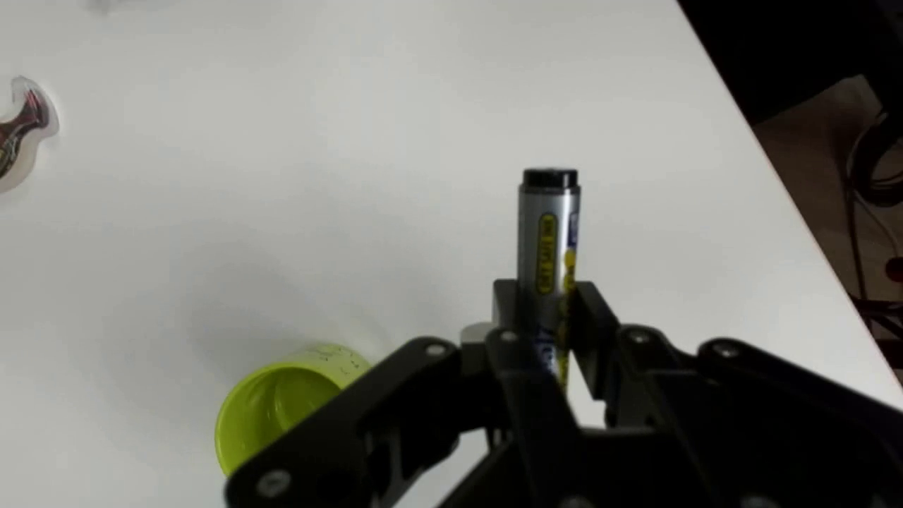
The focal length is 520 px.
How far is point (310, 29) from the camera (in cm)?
39.8
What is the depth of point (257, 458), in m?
0.088
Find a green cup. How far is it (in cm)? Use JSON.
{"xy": [290, 386], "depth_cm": 38.4}
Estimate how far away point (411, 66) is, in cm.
39.8
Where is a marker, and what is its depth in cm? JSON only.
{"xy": [550, 189], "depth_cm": 15.4}
